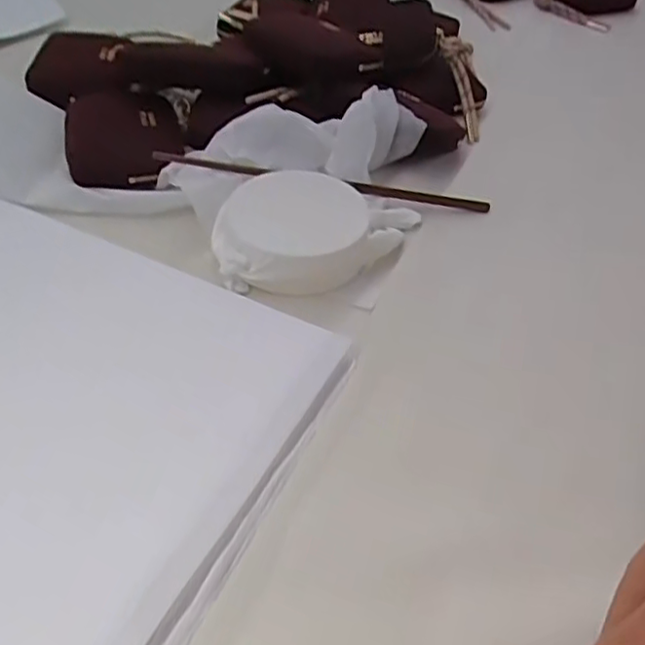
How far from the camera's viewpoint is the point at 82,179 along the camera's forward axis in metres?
0.47

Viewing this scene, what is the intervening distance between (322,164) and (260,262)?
0.428 feet

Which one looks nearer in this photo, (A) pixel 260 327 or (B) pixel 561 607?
(B) pixel 561 607

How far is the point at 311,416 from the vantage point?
34.5 cm

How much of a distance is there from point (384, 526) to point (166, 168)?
30.1 centimetres

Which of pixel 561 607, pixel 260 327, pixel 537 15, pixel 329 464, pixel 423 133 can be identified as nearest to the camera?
pixel 561 607

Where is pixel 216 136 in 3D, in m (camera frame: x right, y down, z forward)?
(-0.077, -0.136, 0.467)

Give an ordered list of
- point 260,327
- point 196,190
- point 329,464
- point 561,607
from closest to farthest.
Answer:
1. point 561,607
2. point 329,464
3. point 260,327
4. point 196,190

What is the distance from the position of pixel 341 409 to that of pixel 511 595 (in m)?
0.13

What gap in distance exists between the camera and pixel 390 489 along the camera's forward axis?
326mm

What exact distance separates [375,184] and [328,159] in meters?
0.04

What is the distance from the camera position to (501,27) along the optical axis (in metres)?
0.85

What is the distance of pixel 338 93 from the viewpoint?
55.5cm

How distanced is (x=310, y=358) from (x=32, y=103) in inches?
13.47

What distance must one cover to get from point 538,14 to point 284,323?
72.6 centimetres

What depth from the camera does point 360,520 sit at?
1.024ft

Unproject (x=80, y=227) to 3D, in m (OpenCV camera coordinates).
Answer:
(-0.166, -0.065, 0.437)

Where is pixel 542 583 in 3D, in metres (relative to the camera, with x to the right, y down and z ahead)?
(0.100, 0.119, 0.292)

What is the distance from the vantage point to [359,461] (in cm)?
33.9

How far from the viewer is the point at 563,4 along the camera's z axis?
85.7cm

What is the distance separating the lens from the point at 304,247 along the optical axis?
1.300 feet

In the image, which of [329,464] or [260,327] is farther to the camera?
[260,327]

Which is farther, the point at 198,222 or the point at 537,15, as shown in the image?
the point at 537,15
